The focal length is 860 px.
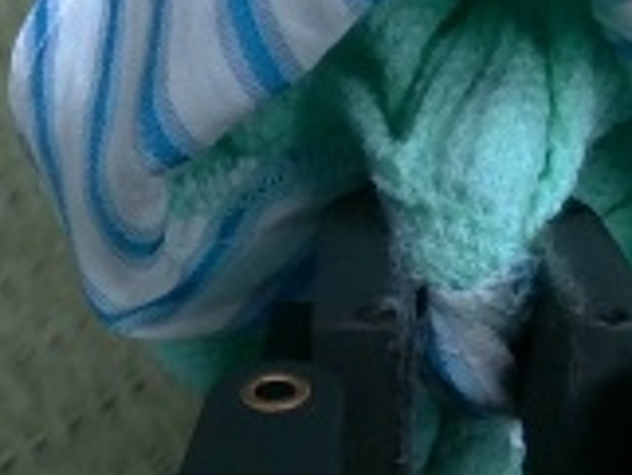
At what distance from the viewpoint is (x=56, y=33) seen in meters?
0.10

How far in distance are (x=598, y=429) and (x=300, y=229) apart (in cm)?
4.4

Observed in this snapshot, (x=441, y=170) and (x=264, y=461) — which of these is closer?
(x=264, y=461)

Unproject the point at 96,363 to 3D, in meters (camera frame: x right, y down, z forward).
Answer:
(-0.065, 0.037, 0.260)

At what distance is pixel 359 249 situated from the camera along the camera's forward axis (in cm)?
9.0

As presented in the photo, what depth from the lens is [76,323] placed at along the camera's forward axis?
264 millimetres

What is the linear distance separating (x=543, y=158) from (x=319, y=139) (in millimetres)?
26

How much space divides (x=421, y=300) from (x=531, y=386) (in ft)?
0.05

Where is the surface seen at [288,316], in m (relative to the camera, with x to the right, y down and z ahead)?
(-0.003, 0.008, 0.092)

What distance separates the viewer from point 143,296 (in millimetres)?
108

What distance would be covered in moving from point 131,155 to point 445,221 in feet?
0.11

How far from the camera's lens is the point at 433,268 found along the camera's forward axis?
0.301ft

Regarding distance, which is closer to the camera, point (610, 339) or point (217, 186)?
point (610, 339)

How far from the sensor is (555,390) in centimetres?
8.1

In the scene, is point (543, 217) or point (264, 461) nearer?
point (264, 461)

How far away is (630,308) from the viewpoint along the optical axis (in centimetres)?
7.8

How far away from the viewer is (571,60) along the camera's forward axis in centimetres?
9.2

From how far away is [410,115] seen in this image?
9.3cm

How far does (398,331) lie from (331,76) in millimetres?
33

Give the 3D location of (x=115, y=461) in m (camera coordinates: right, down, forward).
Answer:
(-0.056, 0.063, 0.249)

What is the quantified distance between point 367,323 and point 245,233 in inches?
1.18
